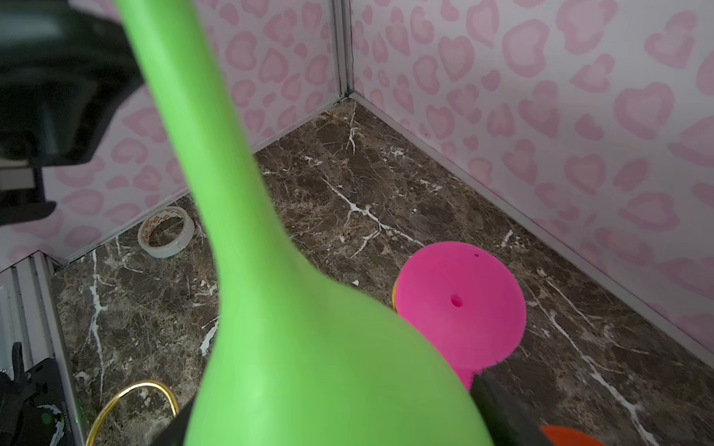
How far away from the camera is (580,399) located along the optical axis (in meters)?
0.442

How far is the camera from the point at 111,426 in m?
0.447

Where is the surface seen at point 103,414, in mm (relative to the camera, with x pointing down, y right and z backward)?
(239, -338, -431)

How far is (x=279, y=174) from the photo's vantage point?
672 mm

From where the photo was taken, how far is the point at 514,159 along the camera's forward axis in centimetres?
56.7

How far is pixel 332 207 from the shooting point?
0.621 metres

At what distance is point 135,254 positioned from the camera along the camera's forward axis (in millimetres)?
585

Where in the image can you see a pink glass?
(457, 304)

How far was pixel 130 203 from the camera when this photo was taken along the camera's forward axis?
0.663m

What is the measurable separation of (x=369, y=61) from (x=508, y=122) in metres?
0.349

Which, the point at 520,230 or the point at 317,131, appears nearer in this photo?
the point at 520,230

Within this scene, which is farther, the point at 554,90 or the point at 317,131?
the point at 317,131

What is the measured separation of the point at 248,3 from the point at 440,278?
0.608 m

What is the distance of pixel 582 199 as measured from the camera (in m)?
0.509

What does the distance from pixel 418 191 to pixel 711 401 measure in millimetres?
473

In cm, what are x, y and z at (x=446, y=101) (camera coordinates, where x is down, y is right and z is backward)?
(-21.9, 17.0, -61.7)

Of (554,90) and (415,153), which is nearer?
(554,90)

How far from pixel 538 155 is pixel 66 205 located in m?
0.838

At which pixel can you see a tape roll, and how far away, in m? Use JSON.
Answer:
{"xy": [165, 232], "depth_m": 0.602}
